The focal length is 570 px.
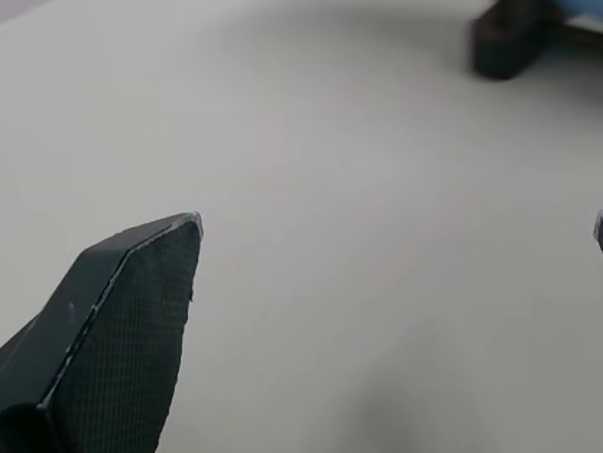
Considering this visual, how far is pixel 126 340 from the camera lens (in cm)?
7.3

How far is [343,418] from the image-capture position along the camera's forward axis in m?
0.138

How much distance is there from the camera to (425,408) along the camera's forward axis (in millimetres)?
137

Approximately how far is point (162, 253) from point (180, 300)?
11 mm

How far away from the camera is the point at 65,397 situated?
2.42 inches

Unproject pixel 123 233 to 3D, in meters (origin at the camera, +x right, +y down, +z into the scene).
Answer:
(-0.026, 0.001, 0.087)

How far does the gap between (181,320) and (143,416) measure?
1.9 centimetres

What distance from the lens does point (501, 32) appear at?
0.726ft

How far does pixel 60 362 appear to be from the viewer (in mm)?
62

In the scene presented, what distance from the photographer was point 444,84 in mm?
237

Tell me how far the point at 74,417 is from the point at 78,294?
1.4 centimetres

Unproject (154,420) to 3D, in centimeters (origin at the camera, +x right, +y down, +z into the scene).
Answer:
(-2.0, 2.6, 8.1)

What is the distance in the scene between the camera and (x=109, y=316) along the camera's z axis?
0.228 ft

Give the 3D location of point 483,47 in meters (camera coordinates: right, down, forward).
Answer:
(0.074, -0.073, 0.223)

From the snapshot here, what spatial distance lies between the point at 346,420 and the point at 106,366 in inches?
3.25

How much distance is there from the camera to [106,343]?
6.9 centimetres
